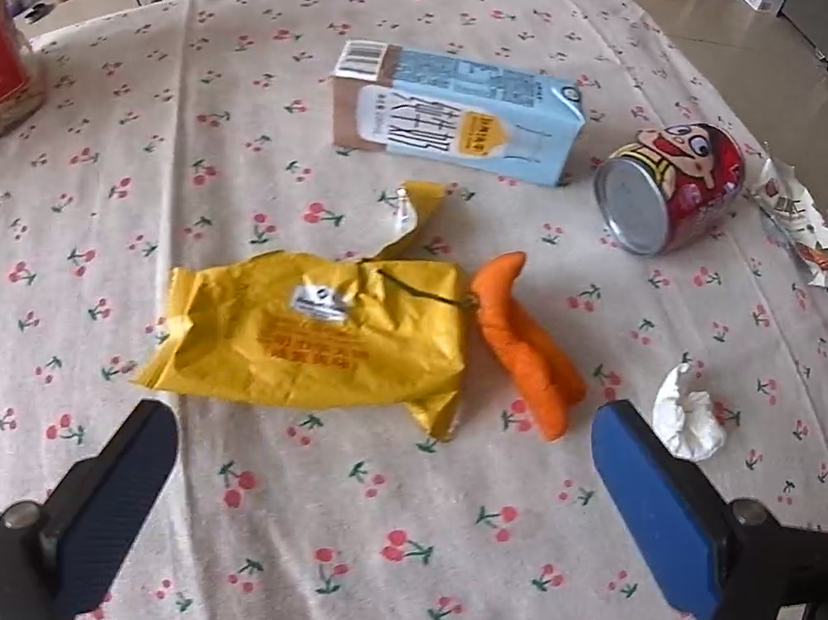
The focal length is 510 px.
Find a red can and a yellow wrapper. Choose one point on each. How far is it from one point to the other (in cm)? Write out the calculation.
Red can: at (670, 196), depth ≈ 20.1 cm
Yellow wrapper: at (314, 341), depth ≈ 19.1 cm
Gap across the image ≈ 16.6 cm
Depth gap = 20.1 - 19.1 = 1.0 cm
Total distance = √(gap across the image² + depth gap²) = √(16.6² + 1.0²) = 16.6 cm
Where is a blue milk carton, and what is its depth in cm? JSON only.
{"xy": [455, 113], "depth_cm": 22.7}
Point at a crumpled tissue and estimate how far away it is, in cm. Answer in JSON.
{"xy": [687, 419], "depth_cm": 17.8}
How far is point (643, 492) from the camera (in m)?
0.080
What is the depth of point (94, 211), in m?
0.228
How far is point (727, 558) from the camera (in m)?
0.054
